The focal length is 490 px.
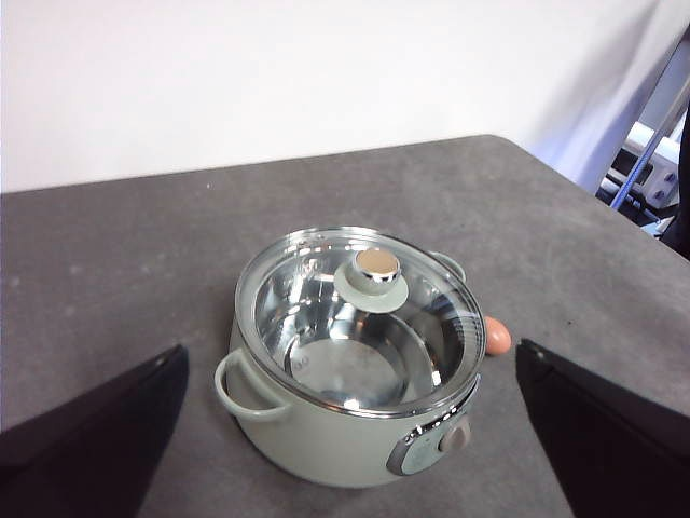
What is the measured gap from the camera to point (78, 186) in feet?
2.443

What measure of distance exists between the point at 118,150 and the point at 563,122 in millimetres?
1170

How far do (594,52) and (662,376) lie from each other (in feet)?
3.039

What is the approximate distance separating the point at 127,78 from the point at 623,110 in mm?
1457

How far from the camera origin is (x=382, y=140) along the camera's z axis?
105.1 cm

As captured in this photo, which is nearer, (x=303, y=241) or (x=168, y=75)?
(x=303, y=241)

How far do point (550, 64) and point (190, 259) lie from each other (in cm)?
99.0

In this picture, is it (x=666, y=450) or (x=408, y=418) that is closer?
(x=666, y=450)

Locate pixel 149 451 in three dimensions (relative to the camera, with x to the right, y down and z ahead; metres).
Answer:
(-0.045, 0.043, 0.109)

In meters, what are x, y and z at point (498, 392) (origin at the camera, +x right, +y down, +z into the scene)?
(0.176, 0.160, 0.593)

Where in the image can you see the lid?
(361, 323)

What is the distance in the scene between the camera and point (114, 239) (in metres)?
0.672

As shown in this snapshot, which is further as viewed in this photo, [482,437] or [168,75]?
[168,75]

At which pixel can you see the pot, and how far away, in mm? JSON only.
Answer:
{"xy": [322, 438], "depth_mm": 395}

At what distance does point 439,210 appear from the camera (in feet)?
2.915

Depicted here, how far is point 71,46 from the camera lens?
63.3cm

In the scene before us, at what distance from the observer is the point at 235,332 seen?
429 millimetres

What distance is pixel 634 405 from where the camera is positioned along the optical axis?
0.094 metres

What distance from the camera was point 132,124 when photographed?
737 mm

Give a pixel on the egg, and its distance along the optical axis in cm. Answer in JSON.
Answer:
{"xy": [497, 335], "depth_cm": 62.0}
